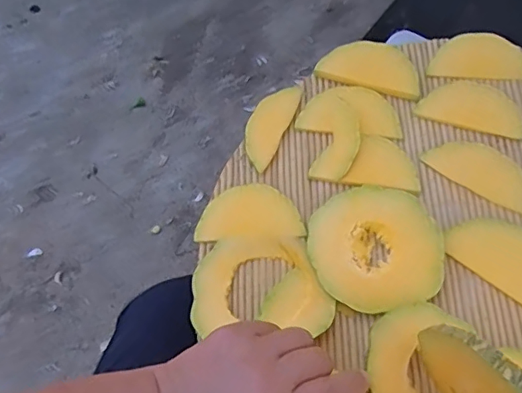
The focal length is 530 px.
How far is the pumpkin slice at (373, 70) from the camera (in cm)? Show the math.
Edges: (315, 64), (420, 90)
True span ≈ 10.3 cm
Span in pixels = √((420 - 315)² + (90 - 64)²) = 108 px
Depth = focal length · true span / span in pixels = 530 · 10.3 / 108 = 50.5 cm
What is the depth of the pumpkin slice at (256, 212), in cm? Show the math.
Edges: (194, 231), (304, 225)
True span ≈ 9.6 cm
Span in pixels = √((304 - 194)² + (231 - 225)²) = 110 px
Depth = focal length · true span / span in pixels = 530 · 9.6 / 110 = 46.3 cm
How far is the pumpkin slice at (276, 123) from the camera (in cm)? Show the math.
Edges: (299, 86), (256, 170)
True span ≈ 8.6 cm
Span in pixels = √((299 - 256)² + (170 - 86)²) = 94 px
Depth = focal length · true span / span in pixels = 530 · 8.6 / 94 = 48.5 cm
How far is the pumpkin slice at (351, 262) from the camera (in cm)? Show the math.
Edges: (307, 249), (444, 249)
True span ≈ 11.4 cm
Span in pixels = 444 - 307 = 137 px
Depth = focal length · true span / span in pixels = 530 · 11.4 / 137 = 44.1 cm
